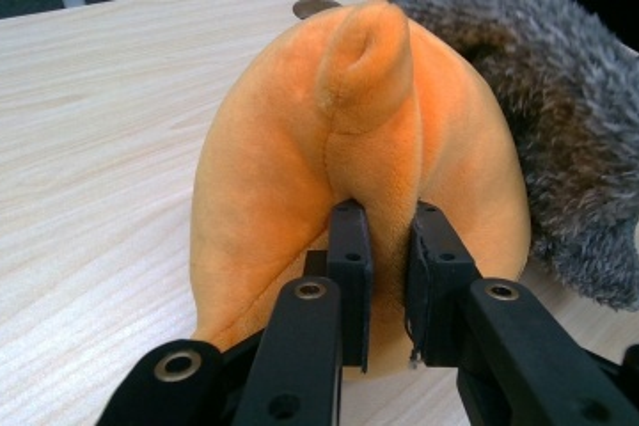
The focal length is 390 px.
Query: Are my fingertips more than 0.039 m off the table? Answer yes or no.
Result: Yes.
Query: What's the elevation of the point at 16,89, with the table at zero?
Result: Approximately 0.000 m.
